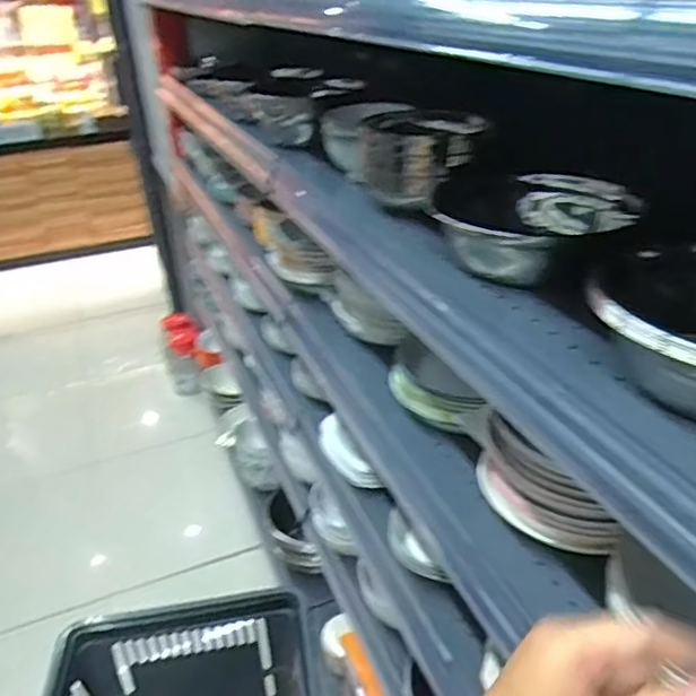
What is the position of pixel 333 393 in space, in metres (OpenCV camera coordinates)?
(-0.022, 0.070, 0.980)

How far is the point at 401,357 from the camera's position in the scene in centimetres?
79.9

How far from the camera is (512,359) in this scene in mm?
504

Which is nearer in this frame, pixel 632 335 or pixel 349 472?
pixel 632 335

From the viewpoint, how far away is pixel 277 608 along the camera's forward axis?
2.792 feet

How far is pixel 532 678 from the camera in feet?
0.897

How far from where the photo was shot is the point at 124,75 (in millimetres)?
2300

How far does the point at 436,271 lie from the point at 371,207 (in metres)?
0.208

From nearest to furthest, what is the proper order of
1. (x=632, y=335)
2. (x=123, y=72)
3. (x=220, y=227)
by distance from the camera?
(x=632, y=335) → (x=220, y=227) → (x=123, y=72)

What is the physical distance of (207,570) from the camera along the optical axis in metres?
1.705

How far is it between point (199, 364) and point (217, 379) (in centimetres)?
9.5

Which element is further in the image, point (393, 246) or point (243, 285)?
point (243, 285)

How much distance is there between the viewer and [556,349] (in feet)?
1.629

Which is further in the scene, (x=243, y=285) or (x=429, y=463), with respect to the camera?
(x=243, y=285)

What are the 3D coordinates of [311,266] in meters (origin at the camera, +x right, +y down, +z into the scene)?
(-0.064, -0.142, 1.105)

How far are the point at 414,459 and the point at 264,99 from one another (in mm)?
632

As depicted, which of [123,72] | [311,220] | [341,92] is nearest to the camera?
[311,220]

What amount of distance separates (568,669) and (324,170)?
0.777 meters

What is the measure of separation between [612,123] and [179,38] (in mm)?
1409

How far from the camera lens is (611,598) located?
1.671 ft

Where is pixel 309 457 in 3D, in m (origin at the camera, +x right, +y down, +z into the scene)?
(-0.074, 0.206, 1.203)

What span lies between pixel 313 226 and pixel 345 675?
0.869 metres

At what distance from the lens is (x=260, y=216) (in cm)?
120.2
